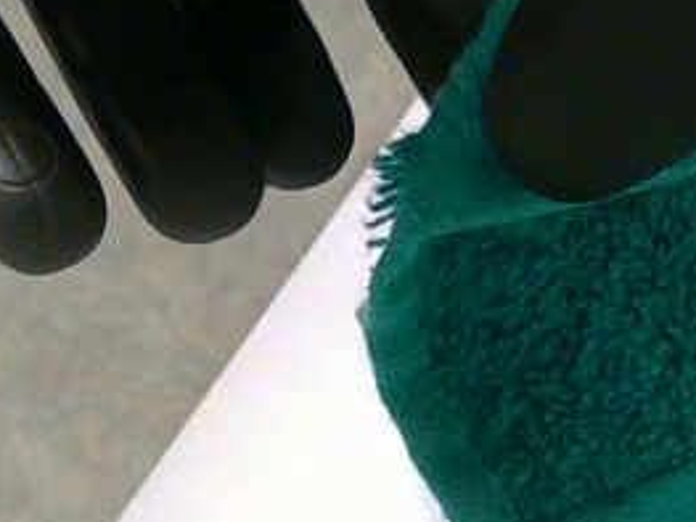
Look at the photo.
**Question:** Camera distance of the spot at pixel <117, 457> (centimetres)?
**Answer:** 62.8 centimetres

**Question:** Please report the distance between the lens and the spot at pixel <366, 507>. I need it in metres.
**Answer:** 0.367 metres

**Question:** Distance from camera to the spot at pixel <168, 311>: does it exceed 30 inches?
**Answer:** No

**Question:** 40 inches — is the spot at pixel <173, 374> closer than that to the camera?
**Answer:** Yes

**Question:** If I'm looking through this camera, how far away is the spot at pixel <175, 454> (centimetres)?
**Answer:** 61.1 centimetres

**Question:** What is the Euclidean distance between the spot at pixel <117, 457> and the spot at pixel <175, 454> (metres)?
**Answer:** 0.042 metres

